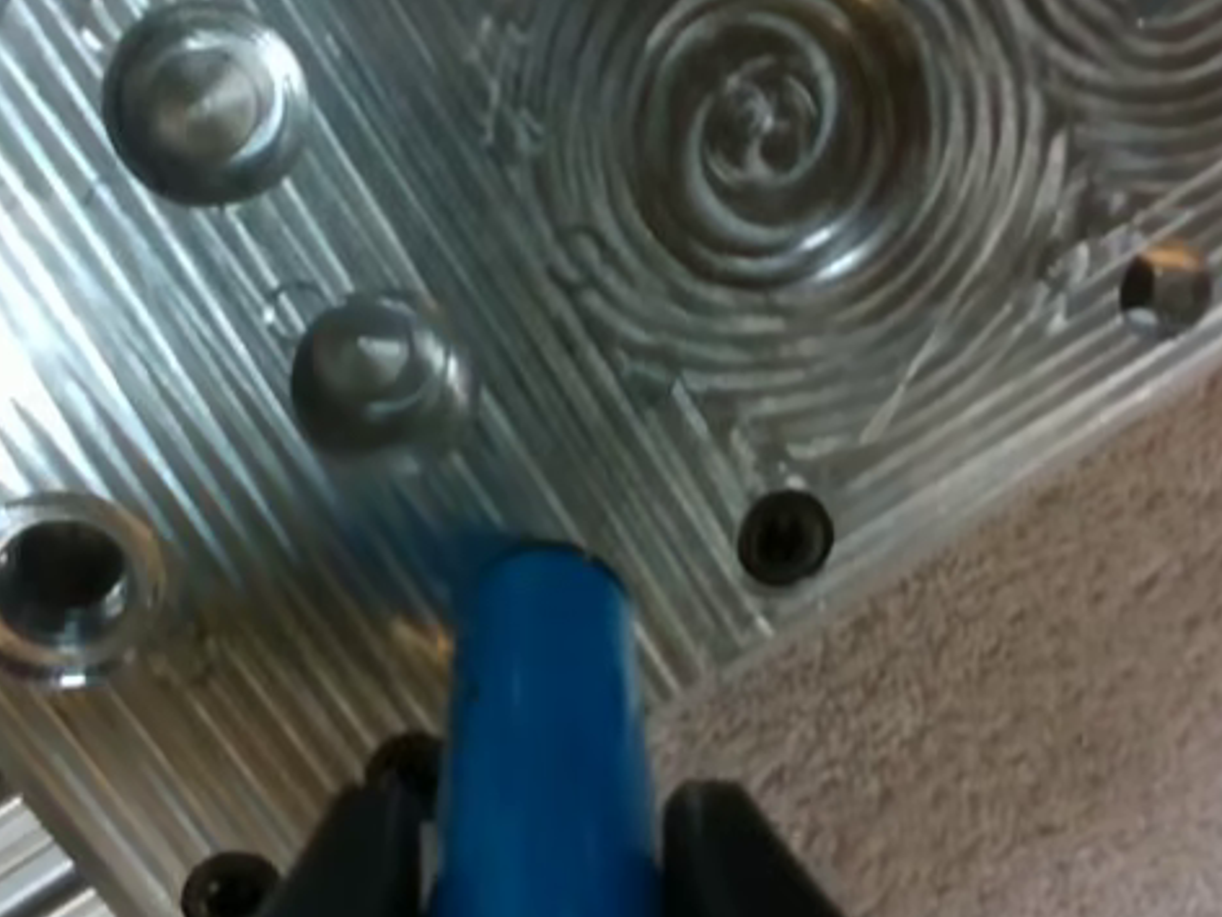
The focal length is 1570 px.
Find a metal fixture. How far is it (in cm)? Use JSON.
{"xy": [205, 86], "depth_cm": 14.3}
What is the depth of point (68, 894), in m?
0.196
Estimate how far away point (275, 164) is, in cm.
14.5
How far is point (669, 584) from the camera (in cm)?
16.2
